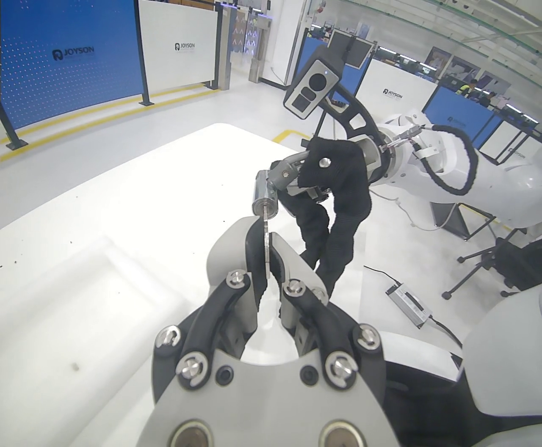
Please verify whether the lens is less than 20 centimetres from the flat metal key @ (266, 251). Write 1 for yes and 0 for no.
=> 1
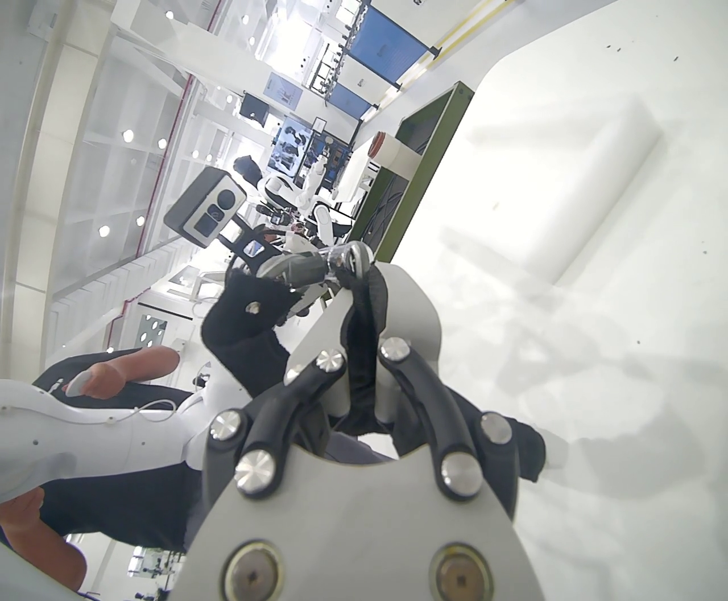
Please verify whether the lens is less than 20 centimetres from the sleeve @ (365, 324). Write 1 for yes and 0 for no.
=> 1
